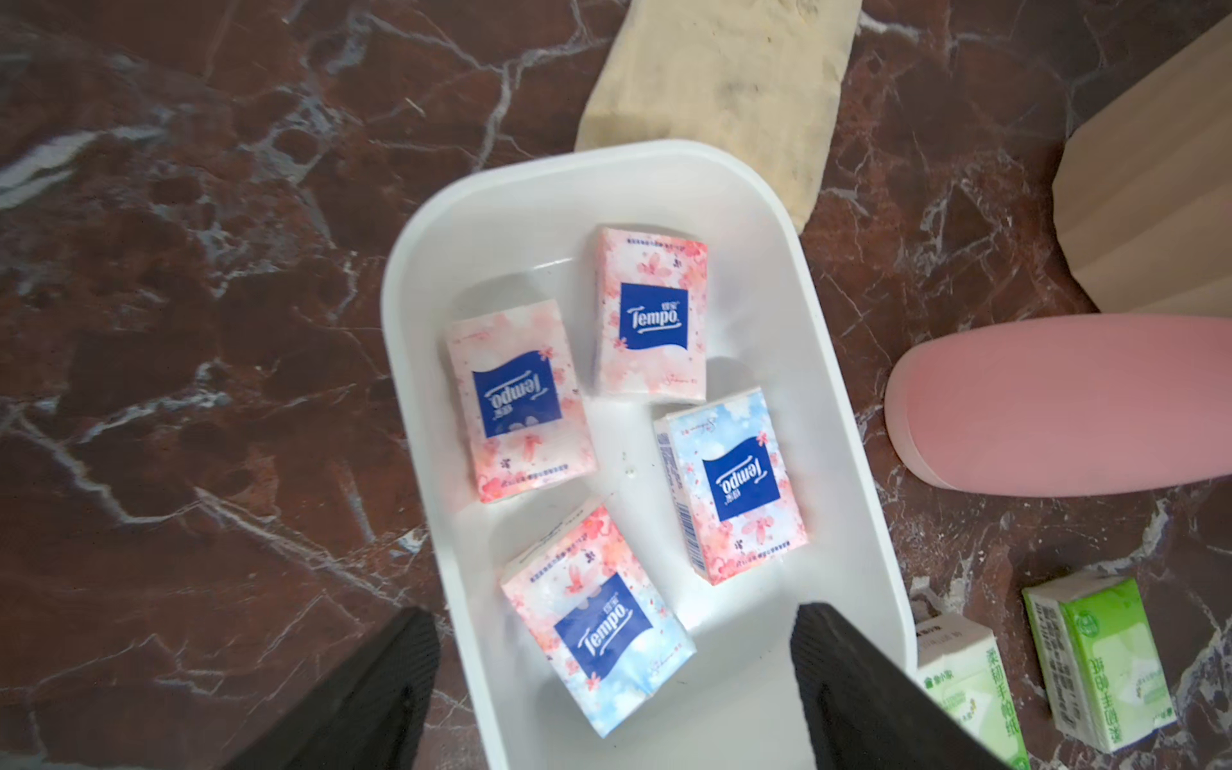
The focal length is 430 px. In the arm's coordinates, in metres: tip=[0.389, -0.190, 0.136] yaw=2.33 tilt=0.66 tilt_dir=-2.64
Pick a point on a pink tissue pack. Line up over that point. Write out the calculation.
Pink tissue pack: pixel (528, 431)
Where the gripper would land: (572, 547)
Offset right in the picture ≈ -0.019 m
Offset up in the picture ≈ 0.045 m
Picture right, in the arm's axes = (cos(yaw), sin(yaw)) = (cos(2.33), sin(2.33)) = (-0.688, 0.725)
Picture up, in the arm's axes = (-sin(yaw), cos(yaw)) = (-0.725, -0.688)
Move = offset right * picture right + offset up * picture up = -0.019 * (-0.688, 0.725) + 0.045 * (-0.725, -0.688) = (-0.020, -0.045) m
Goal = tip + move = (0.389, -0.190) + (-0.020, -0.045) = (0.369, -0.235) m
Distance to move = sqrt((-0.020)^2 + (-0.045)^2) = 0.049 m
Already lined up (within 0.02 m)? 0.049 >= 0.02, so no
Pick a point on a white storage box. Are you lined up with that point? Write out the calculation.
White storage box: pixel (494, 247)
Where the gripper would land: (572, 547)
Offset right in the picture ≈ -0.036 m
Offset up in the picture ≈ 0.121 m
Picture right, in the arm's axes = (cos(yaw), sin(yaw)) = (cos(2.33), sin(2.33)) = (-0.688, 0.725)
Picture up, in the arm's axes = (-sin(yaw), cos(yaw)) = (-0.725, -0.688)
Move = offset right * picture right + offset up * picture up = -0.036 * (-0.688, 0.725) + 0.121 * (-0.725, -0.688) = (-0.063, -0.109) m
Goal = tip + move = (0.389, -0.190) + (-0.063, -0.109) = (0.326, -0.299) m
Distance to move = sqrt((-0.063)^2 + (-0.109)^2) = 0.126 m
Lined up (within 0.02 m)? 0.126 >= 0.02, so no
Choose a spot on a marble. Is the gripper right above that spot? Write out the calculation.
Marble: pixel (228, 142)
Where the gripper would land: (572, 547)
Offset right in the picture ≈ -0.162 m
Offset up in the picture ≈ 0.174 m
Picture right, in the arm's axes = (cos(yaw), sin(yaw)) = (cos(2.33), sin(2.33)) = (-0.688, 0.725)
Picture up, in the arm's axes = (-sin(yaw), cos(yaw)) = (-0.725, -0.688)
Move = offset right * picture right + offset up * picture up = -0.162 * (-0.688, 0.725) + 0.174 * (-0.725, -0.688) = (-0.015, -0.237) m
Goal = tip + move = (0.389, -0.190) + (-0.015, -0.237) = (0.374, -0.427) m
Distance to move = sqrt((-0.015)^2 + (-0.237)^2) = 0.237 m
Lined up (within 0.02 m)? 0.237 >= 0.02, so no
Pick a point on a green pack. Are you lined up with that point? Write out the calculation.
Green pack: pixel (1105, 685)
Where the gripper would land: (572, 547)
Offset right in the picture ≈ 0.288 m
Offset up in the picture ≈ -0.079 m
Picture right, in the arm's axes = (cos(yaw), sin(yaw)) = (cos(2.33), sin(2.33)) = (-0.688, 0.725)
Picture up, in the arm's axes = (-sin(yaw), cos(yaw)) = (-0.725, -0.688)
Move = offset right * picture right + offset up * picture up = 0.288 * (-0.688, 0.725) + (-0.079) * (-0.725, -0.688) = (-0.141, 0.263) m
Goal = tip + move = (0.389, -0.190) + (-0.141, 0.263) = (0.248, 0.073) m
Distance to move = sqrt((-0.141)^2 + 0.263^2) = 0.298 m
Lined up (within 0.02 m)? 0.298 >= 0.02, so no
